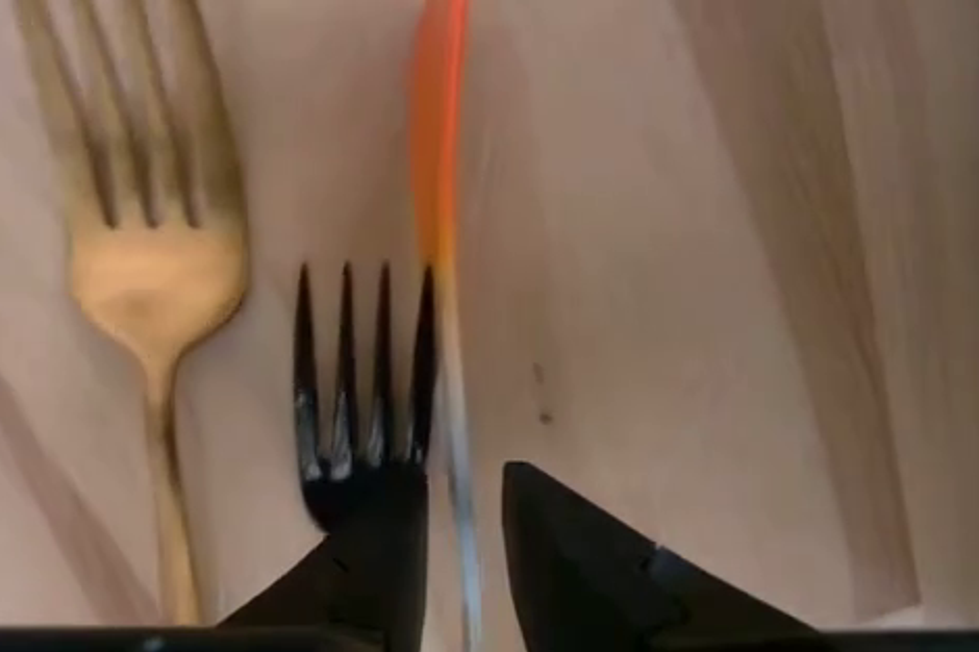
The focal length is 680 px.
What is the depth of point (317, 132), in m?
0.098
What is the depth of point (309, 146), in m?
0.098
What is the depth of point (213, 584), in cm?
11.8
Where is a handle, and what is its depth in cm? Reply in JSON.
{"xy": [180, 605], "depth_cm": 11.7}
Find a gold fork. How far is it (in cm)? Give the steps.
Position in the image: (153, 188)
Edges: (86, 312), (243, 282)
Size in the image = sqrt((243 - 86)^2 + (312 - 282)^2) = 160 px
Real size ≈ 2.4 cm
Depth = focal length * real size / size in the image = 680 * 2.4 / 160 = 10.2 cm
